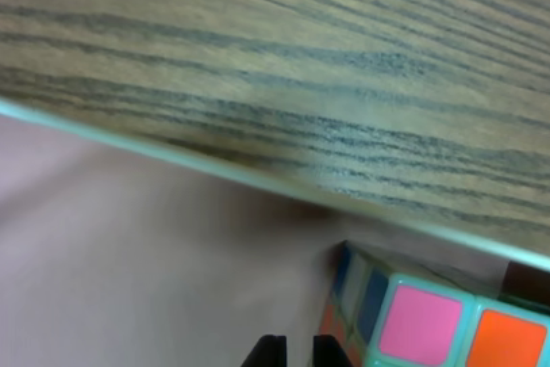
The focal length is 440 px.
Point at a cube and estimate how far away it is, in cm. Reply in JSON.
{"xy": [508, 339], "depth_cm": 9.2}
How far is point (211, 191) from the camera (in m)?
0.14
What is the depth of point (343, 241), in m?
0.15
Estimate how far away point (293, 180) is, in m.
0.14
